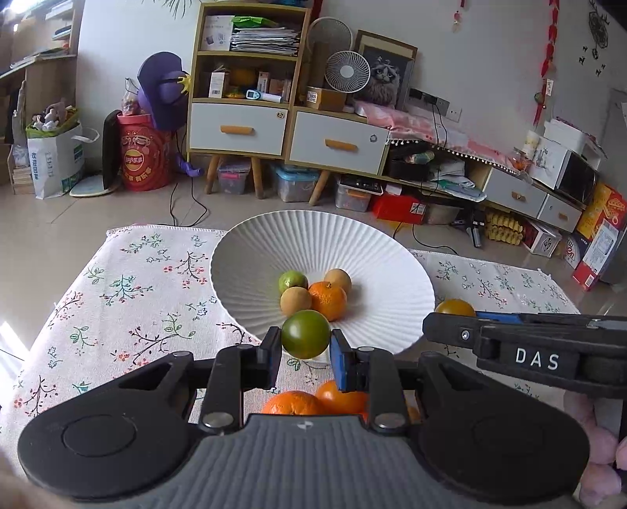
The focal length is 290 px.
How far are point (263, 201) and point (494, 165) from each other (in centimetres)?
104.8

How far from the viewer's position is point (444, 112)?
1.177m

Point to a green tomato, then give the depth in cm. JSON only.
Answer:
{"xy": [306, 334], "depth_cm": 14.6}

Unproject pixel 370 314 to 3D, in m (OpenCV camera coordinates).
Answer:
(0.060, 0.042, 0.260)

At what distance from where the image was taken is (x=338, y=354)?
11.8cm

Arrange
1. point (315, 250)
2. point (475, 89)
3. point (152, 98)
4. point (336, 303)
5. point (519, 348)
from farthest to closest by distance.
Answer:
1. point (475, 89)
2. point (152, 98)
3. point (315, 250)
4. point (336, 303)
5. point (519, 348)

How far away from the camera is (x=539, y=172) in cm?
119.1

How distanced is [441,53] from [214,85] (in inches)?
40.95

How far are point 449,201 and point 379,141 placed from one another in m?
0.457

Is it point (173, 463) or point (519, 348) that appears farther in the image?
point (519, 348)

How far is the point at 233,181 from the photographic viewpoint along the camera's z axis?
44.55 inches

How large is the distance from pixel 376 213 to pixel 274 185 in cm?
45.5

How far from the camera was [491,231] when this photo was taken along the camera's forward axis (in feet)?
4.256

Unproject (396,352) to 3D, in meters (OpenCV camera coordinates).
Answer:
(0.065, 0.061, 0.195)

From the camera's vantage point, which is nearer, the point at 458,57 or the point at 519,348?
the point at 519,348

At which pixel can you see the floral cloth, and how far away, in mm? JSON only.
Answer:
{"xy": [118, 290], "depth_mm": 247}

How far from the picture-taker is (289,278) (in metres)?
0.254

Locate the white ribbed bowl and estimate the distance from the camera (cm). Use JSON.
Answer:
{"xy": [251, 251], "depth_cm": 28.5}

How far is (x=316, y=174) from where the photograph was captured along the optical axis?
1157 mm

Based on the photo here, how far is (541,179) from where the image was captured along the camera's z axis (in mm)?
1178
